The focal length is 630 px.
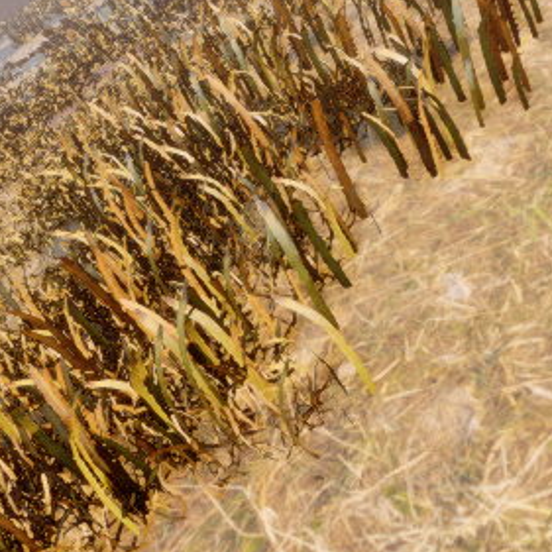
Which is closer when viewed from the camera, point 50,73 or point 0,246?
point 0,246

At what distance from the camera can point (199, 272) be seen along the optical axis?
480cm

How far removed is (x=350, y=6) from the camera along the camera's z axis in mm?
10146

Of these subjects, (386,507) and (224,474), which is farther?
(224,474)

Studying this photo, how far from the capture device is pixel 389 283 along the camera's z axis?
4.44 meters

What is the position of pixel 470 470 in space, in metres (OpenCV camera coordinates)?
(0.90, 0.92, 3.11)

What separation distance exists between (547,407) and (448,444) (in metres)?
0.49

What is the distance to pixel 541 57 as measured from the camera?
5.82m

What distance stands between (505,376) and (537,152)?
2097mm

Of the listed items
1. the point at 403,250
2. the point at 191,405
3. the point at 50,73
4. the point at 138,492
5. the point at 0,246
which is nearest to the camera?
the point at 138,492

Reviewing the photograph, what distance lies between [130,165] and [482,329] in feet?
14.1

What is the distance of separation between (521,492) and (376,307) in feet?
5.36

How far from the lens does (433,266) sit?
4.36 metres

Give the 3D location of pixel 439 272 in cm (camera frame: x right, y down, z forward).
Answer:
(106, -3, 429)

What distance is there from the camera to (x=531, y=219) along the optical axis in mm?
4261

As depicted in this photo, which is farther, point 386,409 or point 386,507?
point 386,409

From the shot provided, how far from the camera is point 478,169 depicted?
16.3ft

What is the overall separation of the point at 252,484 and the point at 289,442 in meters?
0.32

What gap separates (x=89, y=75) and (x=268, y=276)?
45.0ft

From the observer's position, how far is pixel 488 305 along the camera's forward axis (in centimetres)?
386

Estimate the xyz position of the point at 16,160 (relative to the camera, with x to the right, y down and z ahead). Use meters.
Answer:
(-5.53, -2.47, 12.79)

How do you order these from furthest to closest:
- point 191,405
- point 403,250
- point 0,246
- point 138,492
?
point 0,246, point 403,250, point 191,405, point 138,492

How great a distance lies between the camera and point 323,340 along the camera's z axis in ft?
14.2
